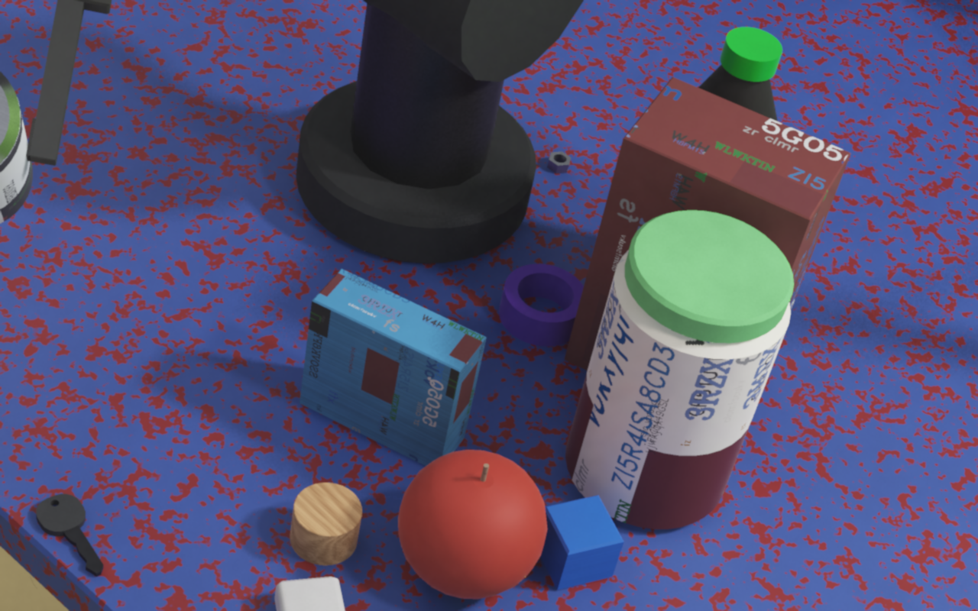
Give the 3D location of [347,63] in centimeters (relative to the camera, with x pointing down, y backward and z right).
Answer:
(-15.7, -114.0, -9.2)

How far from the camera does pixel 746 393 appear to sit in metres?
0.833

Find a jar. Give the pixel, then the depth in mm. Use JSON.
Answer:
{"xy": [678, 367], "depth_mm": 811}

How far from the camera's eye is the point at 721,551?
0.895 meters

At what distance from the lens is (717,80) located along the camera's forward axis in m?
0.928

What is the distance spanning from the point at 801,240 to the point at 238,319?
0.309 metres

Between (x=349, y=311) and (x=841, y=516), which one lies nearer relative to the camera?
(x=349, y=311)

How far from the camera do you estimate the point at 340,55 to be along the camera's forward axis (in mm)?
1145

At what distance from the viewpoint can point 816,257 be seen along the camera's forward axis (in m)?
1.073

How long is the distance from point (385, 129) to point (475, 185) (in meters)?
0.065

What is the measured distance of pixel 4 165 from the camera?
0.705m

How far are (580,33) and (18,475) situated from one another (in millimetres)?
527

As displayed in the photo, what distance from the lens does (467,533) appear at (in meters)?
0.805

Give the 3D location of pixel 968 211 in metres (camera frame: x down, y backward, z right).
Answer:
(-0.061, -1.130, 0.308)

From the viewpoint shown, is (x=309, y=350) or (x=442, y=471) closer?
(x=442, y=471)

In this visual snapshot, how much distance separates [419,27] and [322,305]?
6.24 inches

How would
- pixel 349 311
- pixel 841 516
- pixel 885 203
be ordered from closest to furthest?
pixel 349 311 → pixel 841 516 → pixel 885 203

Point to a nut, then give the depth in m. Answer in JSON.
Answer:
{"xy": [558, 162], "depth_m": 1.100}

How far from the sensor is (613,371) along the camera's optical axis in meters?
0.841
